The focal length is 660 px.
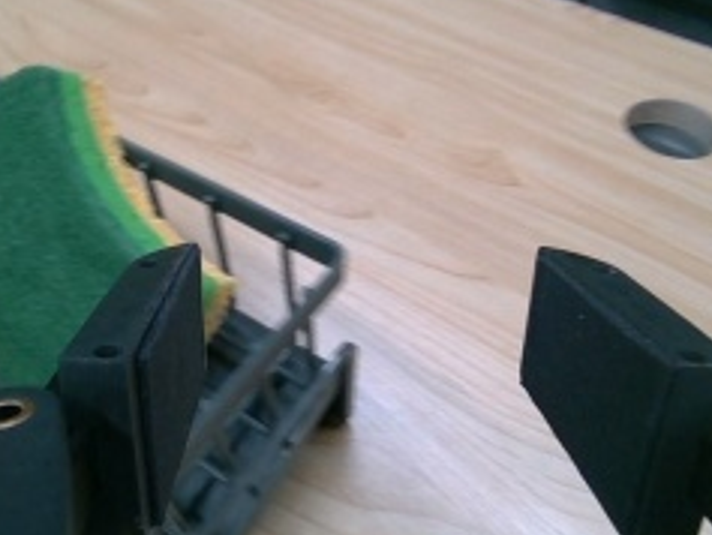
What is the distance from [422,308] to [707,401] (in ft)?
0.704

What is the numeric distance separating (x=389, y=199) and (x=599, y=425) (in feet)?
0.818

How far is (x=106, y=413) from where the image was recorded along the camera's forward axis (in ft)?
0.229

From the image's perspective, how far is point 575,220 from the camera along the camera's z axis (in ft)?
1.061

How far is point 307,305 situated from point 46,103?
9.6 centimetres

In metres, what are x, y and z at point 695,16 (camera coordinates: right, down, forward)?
(0.818, -0.607, 1.636)

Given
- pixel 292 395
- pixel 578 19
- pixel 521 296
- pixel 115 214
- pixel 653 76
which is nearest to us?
pixel 115 214

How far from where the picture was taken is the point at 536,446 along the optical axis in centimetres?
25.1

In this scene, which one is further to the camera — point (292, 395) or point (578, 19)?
point (578, 19)

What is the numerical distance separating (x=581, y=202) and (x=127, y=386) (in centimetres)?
29.8

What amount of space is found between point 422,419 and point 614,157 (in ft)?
0.613

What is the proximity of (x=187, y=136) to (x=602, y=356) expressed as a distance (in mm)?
310

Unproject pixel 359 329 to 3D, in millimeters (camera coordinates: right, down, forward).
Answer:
(1, 26, 281)

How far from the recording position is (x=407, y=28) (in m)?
0.426

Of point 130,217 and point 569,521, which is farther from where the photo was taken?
point 569,521

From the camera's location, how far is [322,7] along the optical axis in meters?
0.441

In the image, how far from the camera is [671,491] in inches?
3.08

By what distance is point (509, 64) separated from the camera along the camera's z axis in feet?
1.321

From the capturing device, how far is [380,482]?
0.240 metres

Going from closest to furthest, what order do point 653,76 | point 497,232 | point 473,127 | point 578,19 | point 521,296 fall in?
point 521,296 < point 497,232 < point 473,127 < point 653,76 < point 578,19

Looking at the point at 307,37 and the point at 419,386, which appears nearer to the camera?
the point at 419,386

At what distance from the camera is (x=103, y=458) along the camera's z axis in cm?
7.1

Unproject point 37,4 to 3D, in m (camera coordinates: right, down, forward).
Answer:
(-0.222, -0.183, 0.440)
